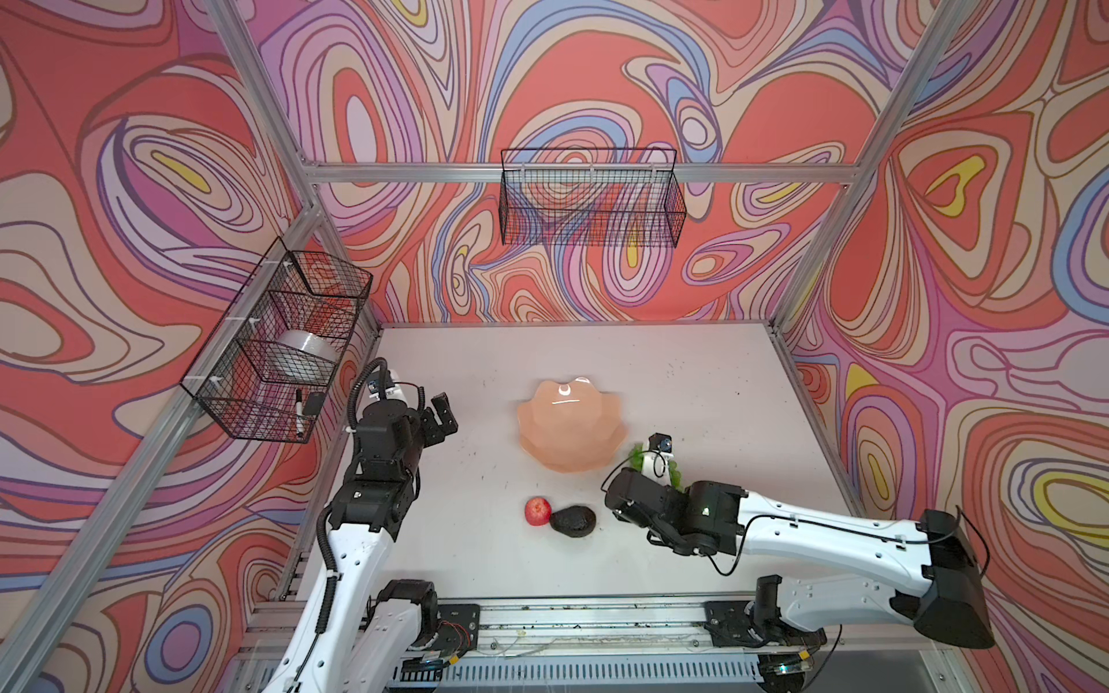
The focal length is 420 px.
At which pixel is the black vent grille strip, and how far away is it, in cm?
(591, 670), 71.0 cm
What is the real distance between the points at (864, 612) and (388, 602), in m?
0.645
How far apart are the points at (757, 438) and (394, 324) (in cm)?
104.2
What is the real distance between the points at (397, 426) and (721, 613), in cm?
65.3
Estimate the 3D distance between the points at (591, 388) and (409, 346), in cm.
57.3
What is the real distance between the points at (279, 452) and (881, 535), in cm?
99.3
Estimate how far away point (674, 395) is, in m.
1.103
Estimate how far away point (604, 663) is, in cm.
71.8
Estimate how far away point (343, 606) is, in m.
0.438
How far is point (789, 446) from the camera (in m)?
0.995
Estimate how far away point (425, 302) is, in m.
1.217
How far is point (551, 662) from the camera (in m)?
0.719
